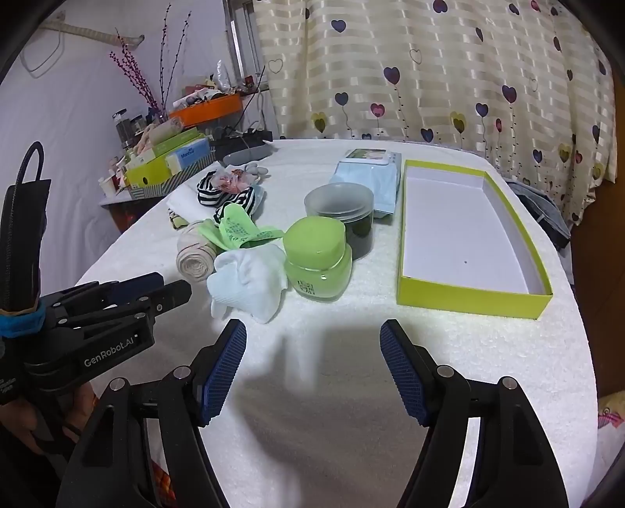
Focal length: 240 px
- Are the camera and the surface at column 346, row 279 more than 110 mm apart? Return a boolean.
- True
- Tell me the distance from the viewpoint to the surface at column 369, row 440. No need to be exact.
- 12 cm.
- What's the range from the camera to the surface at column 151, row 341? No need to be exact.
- 11 cm.
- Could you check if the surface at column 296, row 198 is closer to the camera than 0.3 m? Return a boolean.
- False
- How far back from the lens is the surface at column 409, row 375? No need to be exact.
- 8 cm.
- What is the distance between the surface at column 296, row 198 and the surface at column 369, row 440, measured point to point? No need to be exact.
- 33 cm.
